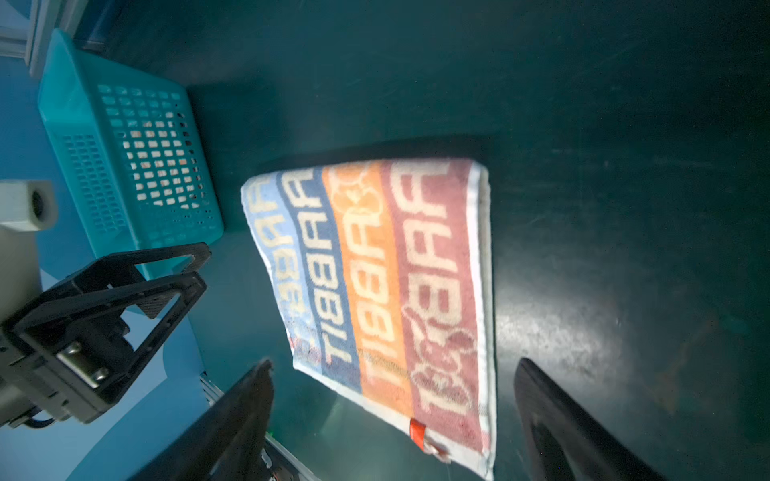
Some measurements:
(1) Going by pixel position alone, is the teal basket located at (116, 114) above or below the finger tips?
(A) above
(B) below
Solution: A
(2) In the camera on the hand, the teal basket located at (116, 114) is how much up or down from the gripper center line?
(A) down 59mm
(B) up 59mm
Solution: B
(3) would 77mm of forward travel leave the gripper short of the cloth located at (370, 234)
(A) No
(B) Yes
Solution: B
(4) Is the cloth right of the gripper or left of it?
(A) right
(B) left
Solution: B
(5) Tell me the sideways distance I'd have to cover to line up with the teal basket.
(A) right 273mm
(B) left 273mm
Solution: B
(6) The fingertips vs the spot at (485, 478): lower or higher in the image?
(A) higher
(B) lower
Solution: A
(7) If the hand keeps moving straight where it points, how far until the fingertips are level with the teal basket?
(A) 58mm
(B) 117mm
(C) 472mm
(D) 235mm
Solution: D
